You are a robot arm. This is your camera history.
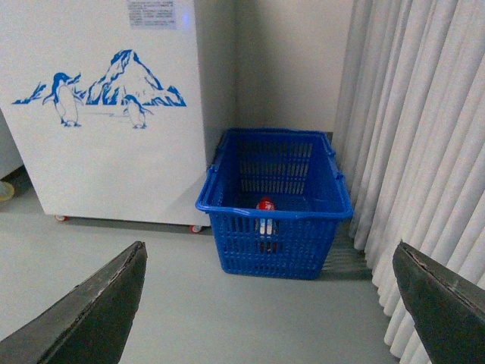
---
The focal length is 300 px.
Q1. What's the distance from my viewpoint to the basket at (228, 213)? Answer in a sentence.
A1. The depth is 67.0 cm.

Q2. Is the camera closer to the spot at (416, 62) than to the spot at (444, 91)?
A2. No

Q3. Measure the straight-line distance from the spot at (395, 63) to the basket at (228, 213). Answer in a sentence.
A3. It comes to 46.2 cm.

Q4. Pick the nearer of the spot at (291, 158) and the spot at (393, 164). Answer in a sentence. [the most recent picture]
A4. The spot at (393, 164) is nearer.

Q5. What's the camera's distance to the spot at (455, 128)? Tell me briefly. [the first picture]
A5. Depth: 44.0 cm.

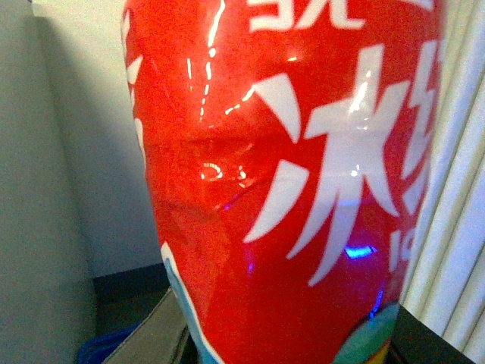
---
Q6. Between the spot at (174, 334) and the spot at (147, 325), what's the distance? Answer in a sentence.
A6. The distance is about 0.7 cm.

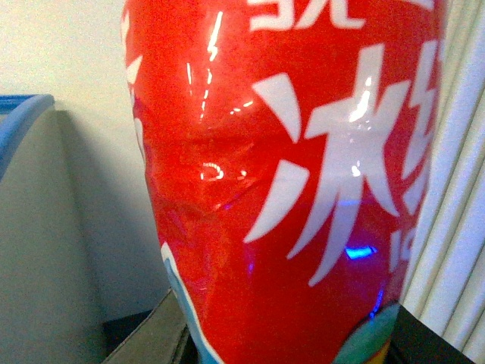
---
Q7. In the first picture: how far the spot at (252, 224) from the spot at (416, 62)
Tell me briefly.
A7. approx 46.0 cm

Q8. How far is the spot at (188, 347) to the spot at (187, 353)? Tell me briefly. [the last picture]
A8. Close to 0.1 cm.

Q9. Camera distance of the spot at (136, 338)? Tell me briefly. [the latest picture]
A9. Maybe 6.3 cm.

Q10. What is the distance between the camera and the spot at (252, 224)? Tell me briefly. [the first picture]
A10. Approximately 71.2 cm.

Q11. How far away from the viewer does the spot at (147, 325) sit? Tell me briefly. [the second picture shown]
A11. 6.6 cm, roughly.

